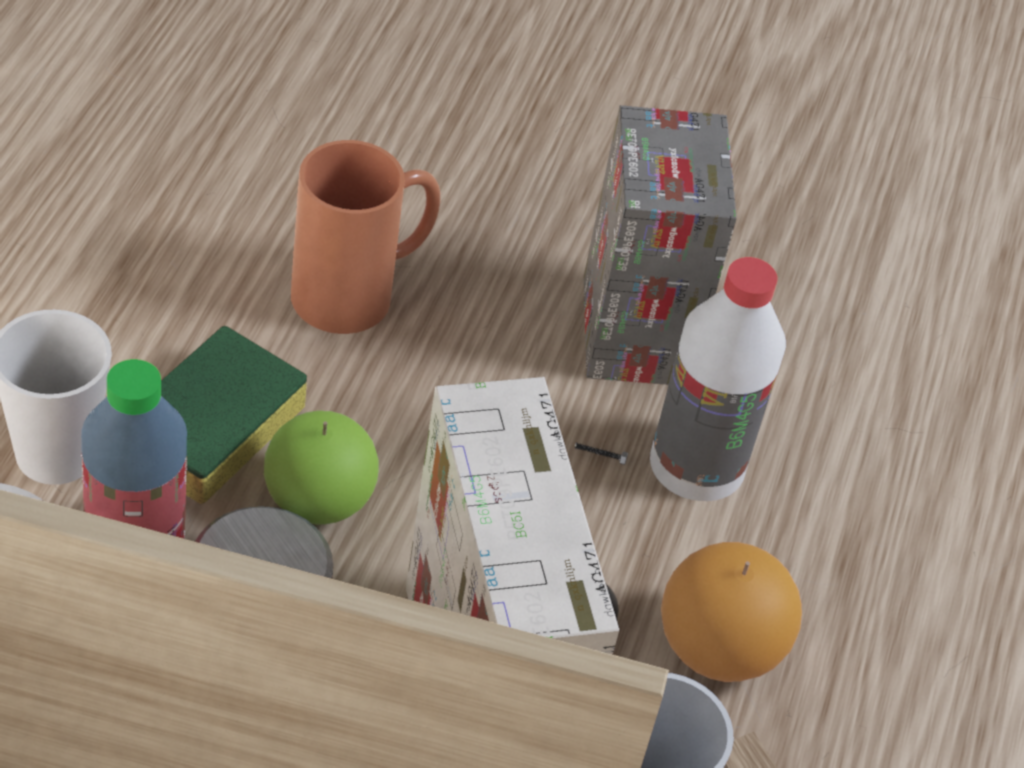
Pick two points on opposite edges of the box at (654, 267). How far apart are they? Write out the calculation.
Actual size ≈ 18.5 cm
Edge pixels: (631, 381), (688, 111)
Size in pixels = √((688 - 631)² + (381 - 111)²) = 276 px
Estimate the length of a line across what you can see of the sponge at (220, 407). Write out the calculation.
Actual size ≈ 7.5 cm
Edge pixels: (179, 364), (260, 449)
Size in pixels = √((260 - 179)² + (449 - 364)²) = 117 px
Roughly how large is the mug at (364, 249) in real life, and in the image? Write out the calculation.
Actual size ≈ 12.7 cm
Edge pixels: (359, 331), (372, 144)
Size in pixels = √((372 - 359)² + (331 - 144)²) = 187 px
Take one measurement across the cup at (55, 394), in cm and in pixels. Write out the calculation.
Actual size ≈ 11.0 cm
Edge pixels: (55, 310), (55, 484)
Size in pixels = 484 - 310 = 174 px
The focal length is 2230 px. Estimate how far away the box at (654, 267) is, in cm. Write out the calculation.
Distance from the camera = focal length · actual size / size in pixels = 2230 · 18.5 / 276 = 149.5 cm
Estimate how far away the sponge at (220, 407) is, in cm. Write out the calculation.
Distance from the camera = focal length · actual size / size in pixels = 2230 · 7.5 / 117 = 142.9 cm
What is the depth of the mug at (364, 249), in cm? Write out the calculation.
Distance from the camera = focal length · actual size / size in pixels = 2230 · 12.7 / 187 = 151.4 cm
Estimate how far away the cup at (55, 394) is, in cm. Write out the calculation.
Distance from the camera = focal length · actual size / size in pixels = 2230 · 11.0 / 174 = 141.0 cm
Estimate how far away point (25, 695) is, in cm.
100.8
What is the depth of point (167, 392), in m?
1.401
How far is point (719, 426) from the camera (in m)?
1.381
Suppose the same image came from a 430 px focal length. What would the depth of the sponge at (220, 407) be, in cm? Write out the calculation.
Distance from the camera = focal length · actual size / size in pixels = 430 · 7.5 / 117 = 27.6 cm
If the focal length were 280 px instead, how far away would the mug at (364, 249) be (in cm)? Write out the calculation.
Distance from the camera = focal length · actual size / size in pixels = 280 · 12.7 / 187 = 19.0 cm
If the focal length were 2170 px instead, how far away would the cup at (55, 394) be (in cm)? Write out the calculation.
Distance from the camera = focal length · actual size / size in pixels = 2170 · 11.0 / 174 = 137.2 cm
